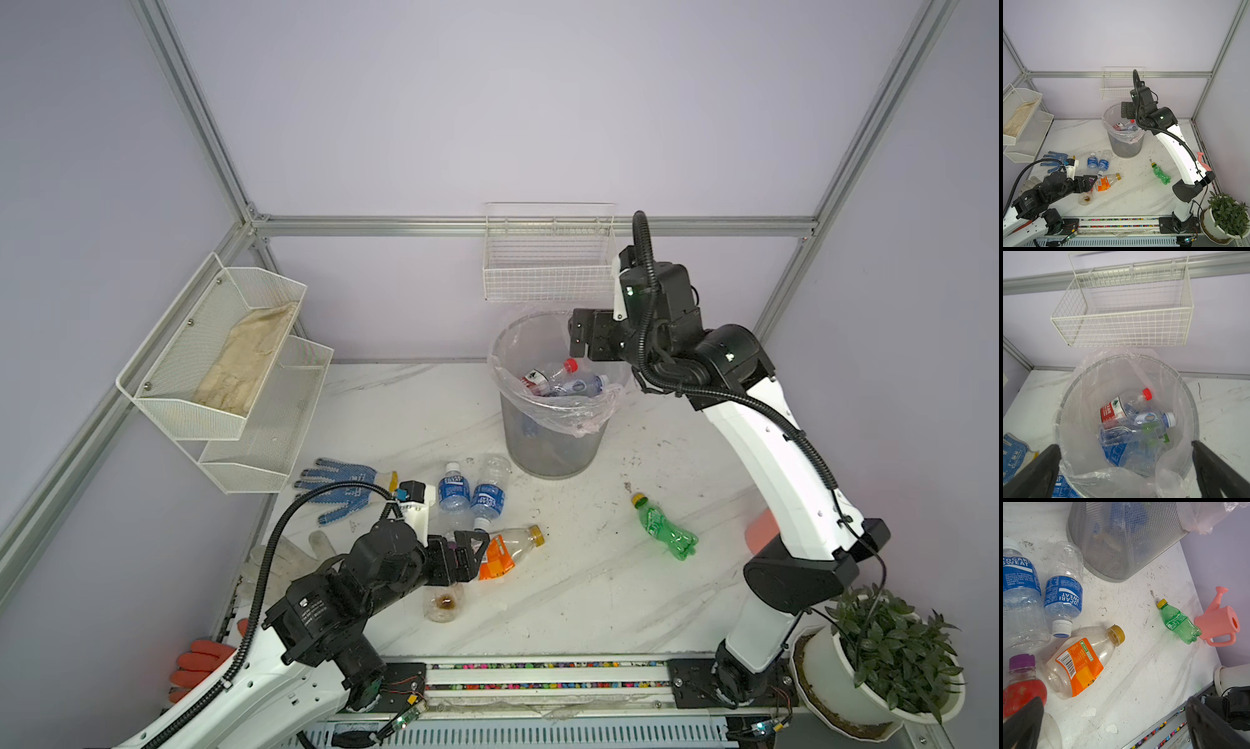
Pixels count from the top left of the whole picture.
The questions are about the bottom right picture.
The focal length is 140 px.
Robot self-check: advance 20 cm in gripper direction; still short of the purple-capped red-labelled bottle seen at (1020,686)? no
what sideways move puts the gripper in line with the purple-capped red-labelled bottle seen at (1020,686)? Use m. It's 0.117 m left.
